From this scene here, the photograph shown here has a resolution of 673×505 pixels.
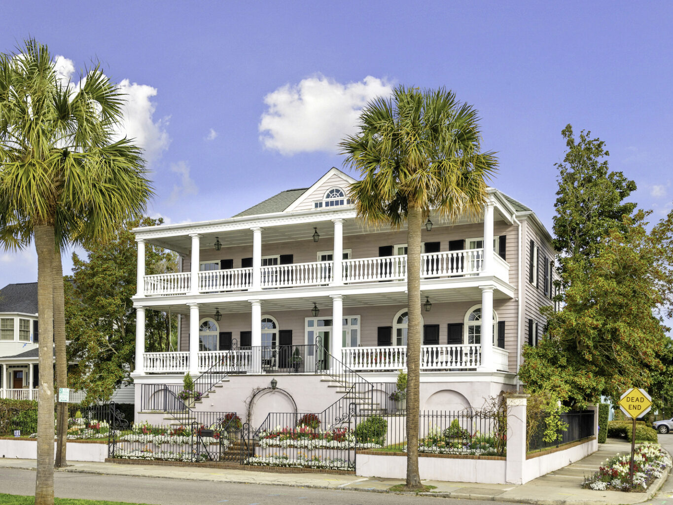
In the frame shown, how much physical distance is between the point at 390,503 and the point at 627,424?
29.3 meters

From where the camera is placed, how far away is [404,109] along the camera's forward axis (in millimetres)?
17583

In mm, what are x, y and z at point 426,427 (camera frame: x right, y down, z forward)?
(2633, 5144, 21987)

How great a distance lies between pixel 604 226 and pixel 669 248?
329cm

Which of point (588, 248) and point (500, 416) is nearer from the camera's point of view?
point (500, 416)

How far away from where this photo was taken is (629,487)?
1634cm

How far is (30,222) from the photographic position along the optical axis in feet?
49.1

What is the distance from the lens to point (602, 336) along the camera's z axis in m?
24.5

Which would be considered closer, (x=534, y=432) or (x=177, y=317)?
(x=534, y=432)

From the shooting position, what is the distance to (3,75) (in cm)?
1292

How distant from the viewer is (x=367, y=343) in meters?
29.2

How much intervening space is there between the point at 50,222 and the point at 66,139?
1.57m

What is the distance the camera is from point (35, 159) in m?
12.5

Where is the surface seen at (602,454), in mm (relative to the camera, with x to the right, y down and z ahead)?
(9552, 7275, 27009)

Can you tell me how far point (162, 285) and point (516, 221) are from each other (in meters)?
14.1

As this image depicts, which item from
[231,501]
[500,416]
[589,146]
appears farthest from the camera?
[589,146]

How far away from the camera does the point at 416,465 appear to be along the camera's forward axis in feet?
54.4

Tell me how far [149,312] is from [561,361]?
1982 centimetres

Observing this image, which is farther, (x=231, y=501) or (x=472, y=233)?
(x=472, y=233)

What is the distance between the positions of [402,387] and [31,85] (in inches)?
589

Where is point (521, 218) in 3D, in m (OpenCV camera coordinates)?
(6.80, -1.24, 27.58)

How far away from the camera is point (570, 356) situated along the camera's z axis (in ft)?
83.8

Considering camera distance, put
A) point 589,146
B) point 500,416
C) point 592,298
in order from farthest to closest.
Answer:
point 589,146 > point 592,298 > point 500,416
